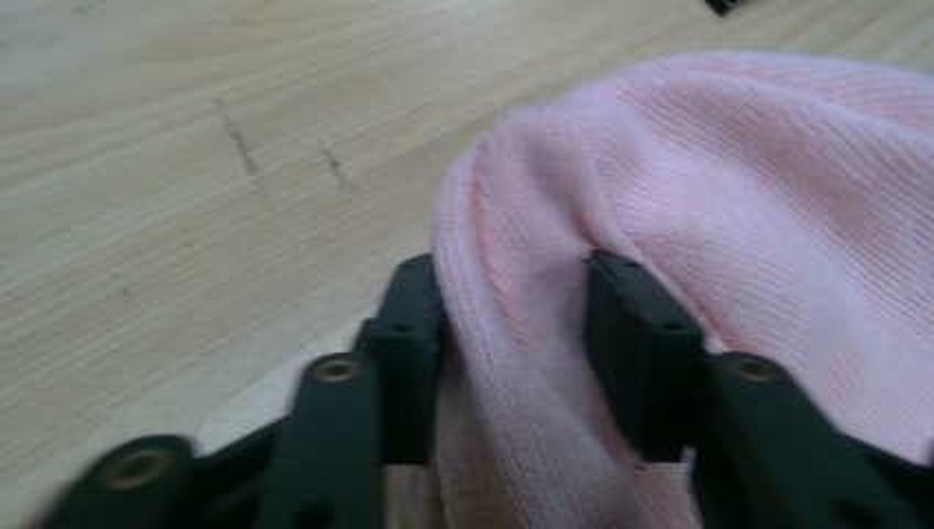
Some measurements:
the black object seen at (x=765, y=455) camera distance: 6 cm.
